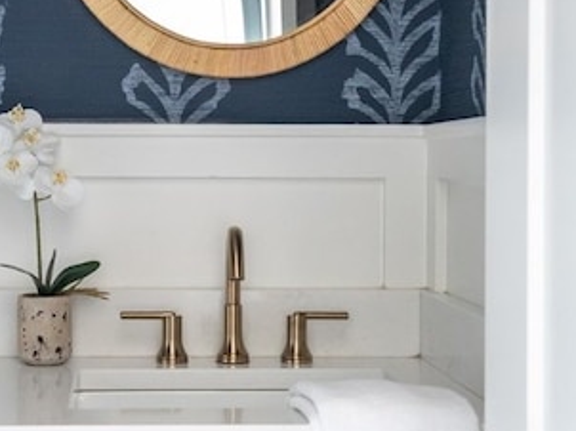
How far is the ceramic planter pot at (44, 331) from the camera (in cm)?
241.2
